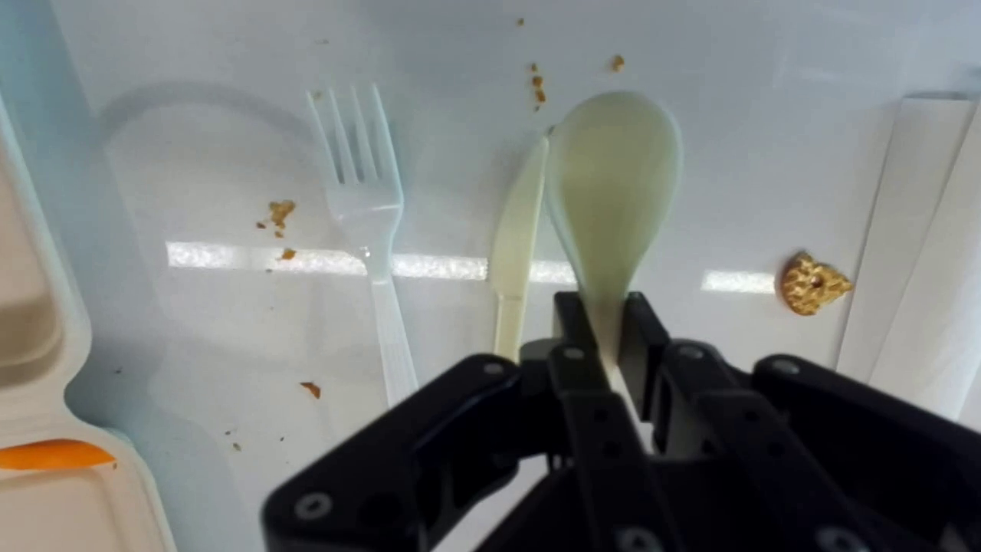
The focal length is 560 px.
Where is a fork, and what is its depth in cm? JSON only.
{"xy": [370, 204], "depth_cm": 20.3}
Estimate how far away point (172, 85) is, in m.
0.182
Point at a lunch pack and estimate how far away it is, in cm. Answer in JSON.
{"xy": [54, 514], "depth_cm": 22.2}
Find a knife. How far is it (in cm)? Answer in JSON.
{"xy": [518, 237], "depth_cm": 22.3}
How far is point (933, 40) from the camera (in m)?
0.231
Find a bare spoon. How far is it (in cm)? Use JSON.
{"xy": [616, 169], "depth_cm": 15.8}
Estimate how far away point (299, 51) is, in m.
0.186
